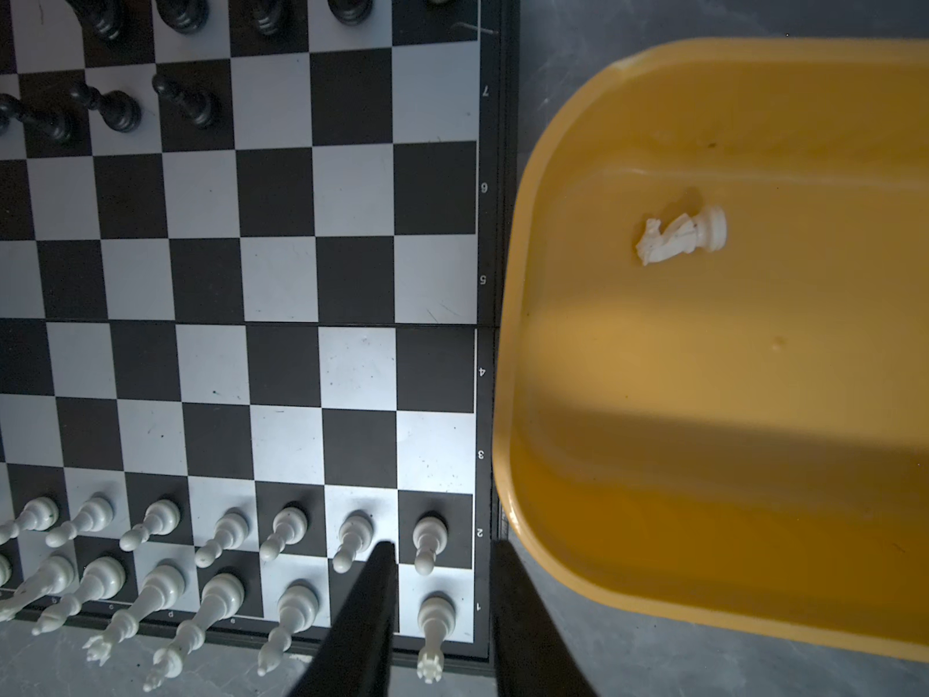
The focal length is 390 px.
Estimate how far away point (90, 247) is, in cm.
18.7
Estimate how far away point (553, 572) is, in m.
0.13
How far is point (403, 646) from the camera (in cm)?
19.3
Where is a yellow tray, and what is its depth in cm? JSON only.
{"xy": [742, 423], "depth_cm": 17.7}
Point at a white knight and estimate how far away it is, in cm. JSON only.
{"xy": [679, 233], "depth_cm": 16.2}
